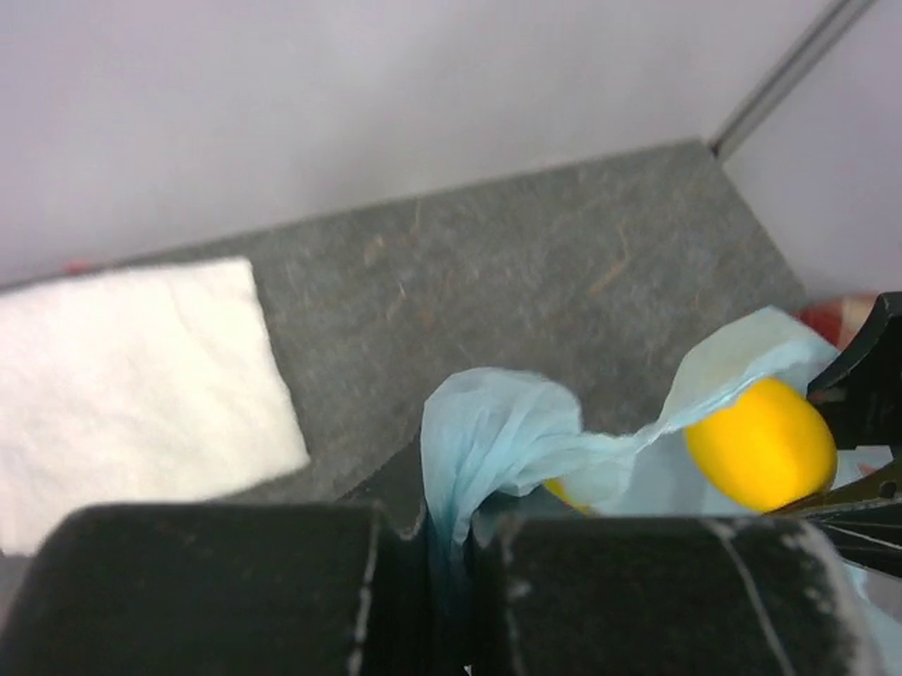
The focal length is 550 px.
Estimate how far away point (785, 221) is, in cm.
72.6
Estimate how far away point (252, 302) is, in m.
0.460
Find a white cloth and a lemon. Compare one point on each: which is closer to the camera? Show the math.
White cloth: at (145, 393), depth ≈ 40.9 cm
Lemon: at (765, 449), depth ≈ 28.1 cm
Depths: 28.1 < 40.9
Closer to the camera: lemon
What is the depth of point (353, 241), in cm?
55.6
